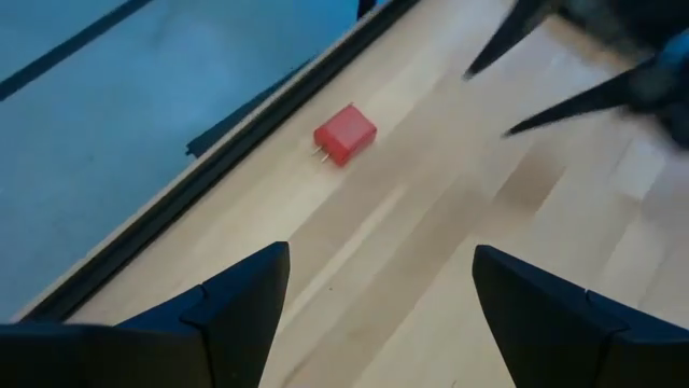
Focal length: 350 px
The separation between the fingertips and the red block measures 28.3cm.
